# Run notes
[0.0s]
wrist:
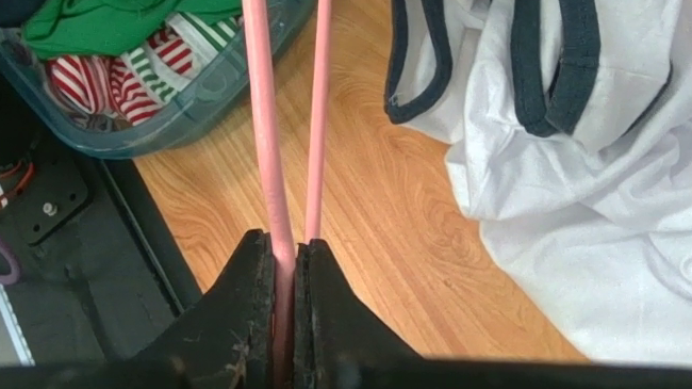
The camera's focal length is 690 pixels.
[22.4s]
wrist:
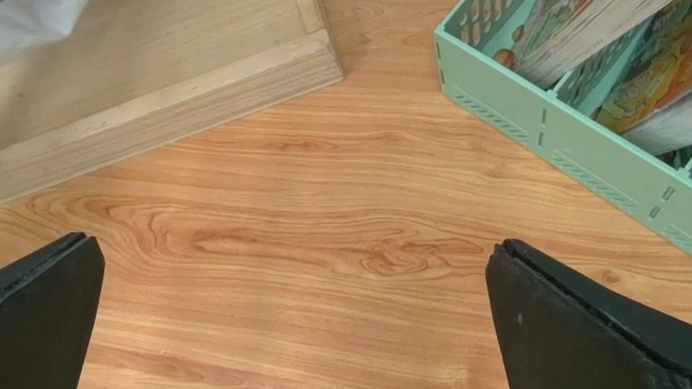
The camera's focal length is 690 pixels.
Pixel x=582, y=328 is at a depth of 102mm.
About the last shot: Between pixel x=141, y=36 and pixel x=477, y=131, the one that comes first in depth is pixel x=477, y=131.
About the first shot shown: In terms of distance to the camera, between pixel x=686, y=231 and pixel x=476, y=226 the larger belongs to pixel x=476, y=226.
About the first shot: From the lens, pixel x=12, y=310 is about 529mm away.
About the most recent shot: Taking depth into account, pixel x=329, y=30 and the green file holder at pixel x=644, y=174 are 234mm apart.
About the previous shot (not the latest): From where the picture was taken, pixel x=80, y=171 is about 537mm away.
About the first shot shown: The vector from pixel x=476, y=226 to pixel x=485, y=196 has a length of 66mm.
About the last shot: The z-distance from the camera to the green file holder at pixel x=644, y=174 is 395mm.
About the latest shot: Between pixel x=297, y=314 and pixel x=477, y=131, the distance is 182mm.
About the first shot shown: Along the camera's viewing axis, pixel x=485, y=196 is 378mm out.
